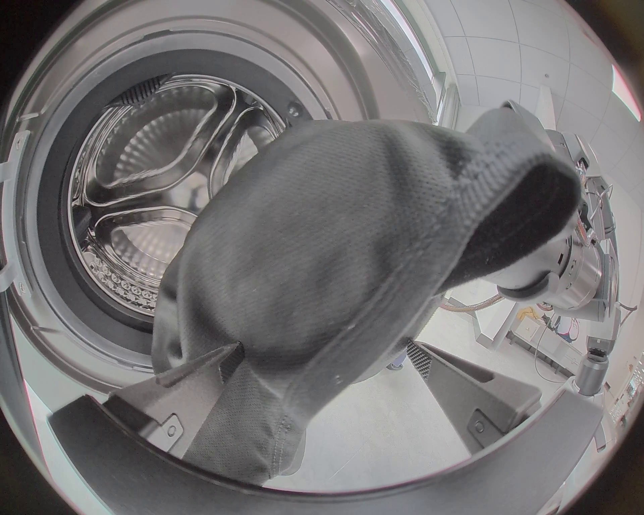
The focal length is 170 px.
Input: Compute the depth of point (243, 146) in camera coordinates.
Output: 0.346 m.
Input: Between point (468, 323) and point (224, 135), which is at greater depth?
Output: Point (468, 323).
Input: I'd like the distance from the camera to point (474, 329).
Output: 1.412 m.
